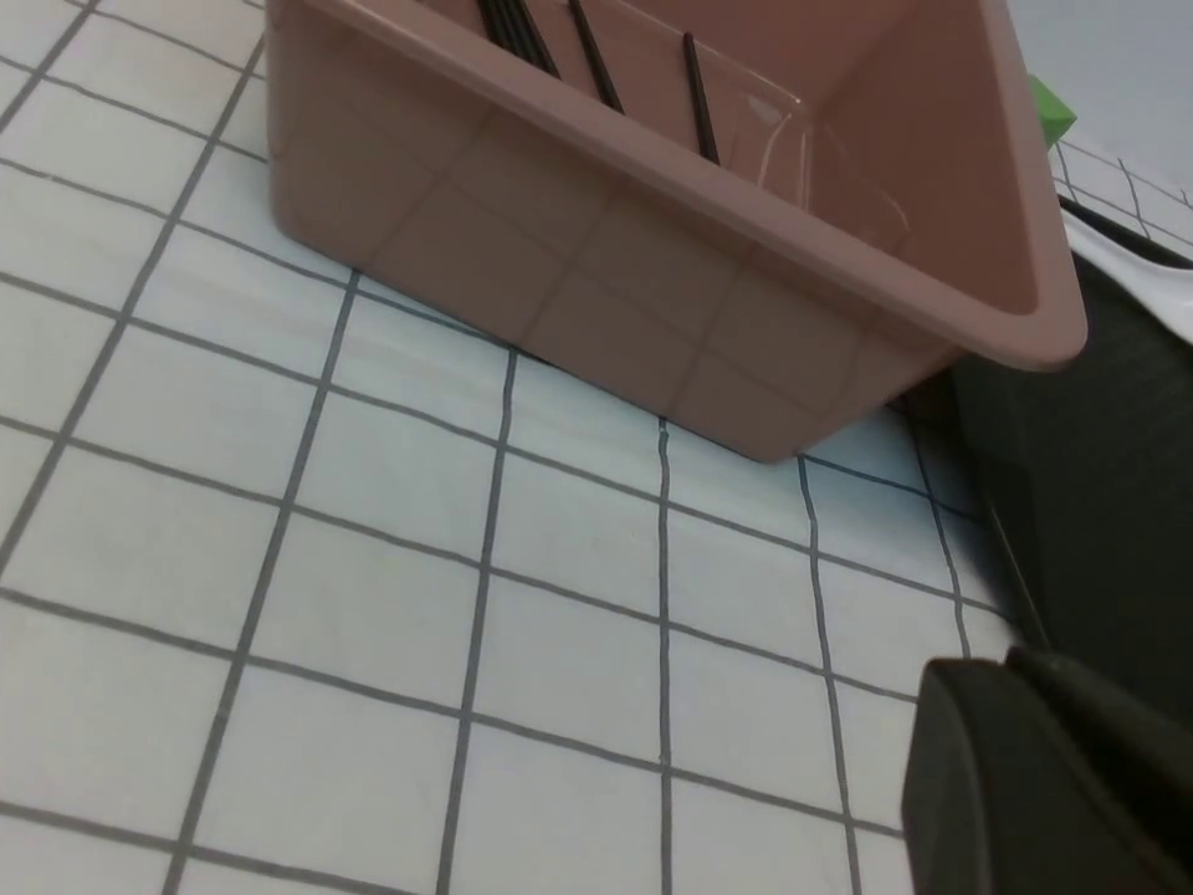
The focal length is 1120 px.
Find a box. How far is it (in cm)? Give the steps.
Pixel: (635, 274)
Edge pixels: (285, 231), (1063, 231)
Size in the image = 1063 - 285 = 778 px
True size ≈ 21.2 cm
Distance = focal length × true size / size in the image = 1120 × 21.2 / 778 = 30.5 cm
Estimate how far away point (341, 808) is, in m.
0.21
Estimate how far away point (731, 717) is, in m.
0.27
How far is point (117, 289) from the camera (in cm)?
27.1
